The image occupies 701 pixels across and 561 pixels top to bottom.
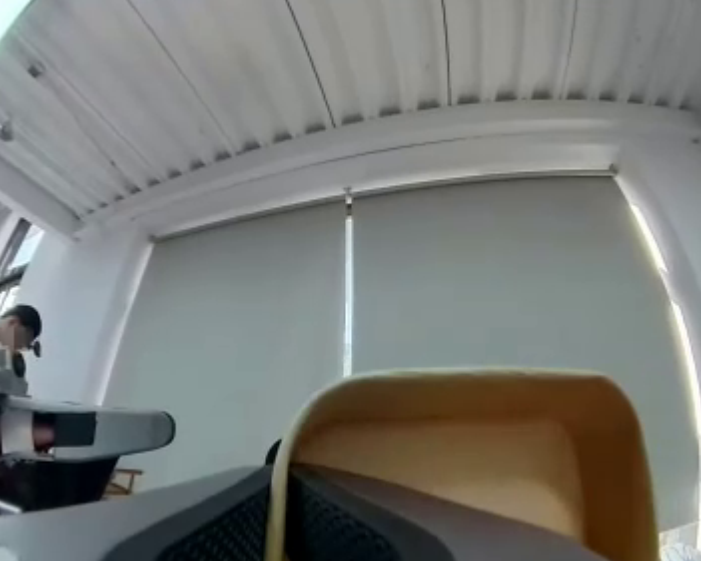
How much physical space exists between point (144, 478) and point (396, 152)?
7.923ft

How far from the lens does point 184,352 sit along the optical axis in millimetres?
1624

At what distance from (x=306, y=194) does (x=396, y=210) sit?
1.890ft

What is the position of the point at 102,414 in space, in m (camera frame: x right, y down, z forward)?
(-0.134, 0.072, 0.121)

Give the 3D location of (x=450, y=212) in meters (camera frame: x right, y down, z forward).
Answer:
(0.555, -0.377, 1.692)

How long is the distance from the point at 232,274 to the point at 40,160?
1.98 m

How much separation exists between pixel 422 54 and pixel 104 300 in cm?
254.7

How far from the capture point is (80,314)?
1748mm

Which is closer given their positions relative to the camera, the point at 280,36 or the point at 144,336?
the point at 280,36

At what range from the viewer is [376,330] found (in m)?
1.47

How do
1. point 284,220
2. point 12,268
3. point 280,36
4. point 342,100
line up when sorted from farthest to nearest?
point 12,268 > point 284,220 > point 342,100 > point 280,36

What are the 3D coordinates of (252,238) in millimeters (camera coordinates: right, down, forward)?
(-639, -288, 1937)

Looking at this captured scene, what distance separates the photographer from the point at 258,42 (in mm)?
1340

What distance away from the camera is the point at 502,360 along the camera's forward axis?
1274 mm

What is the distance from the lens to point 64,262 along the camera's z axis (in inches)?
84.31

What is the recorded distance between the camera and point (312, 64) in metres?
1.48

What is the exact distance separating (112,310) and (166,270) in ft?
1.65

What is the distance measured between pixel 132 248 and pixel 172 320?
789 mm

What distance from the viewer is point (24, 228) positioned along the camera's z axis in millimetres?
3850

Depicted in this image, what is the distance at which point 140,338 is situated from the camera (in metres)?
1.75

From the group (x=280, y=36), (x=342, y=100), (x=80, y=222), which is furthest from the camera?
(x=80, y=222)

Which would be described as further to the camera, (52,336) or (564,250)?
(52,336)

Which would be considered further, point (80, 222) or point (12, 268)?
point (12, 268)
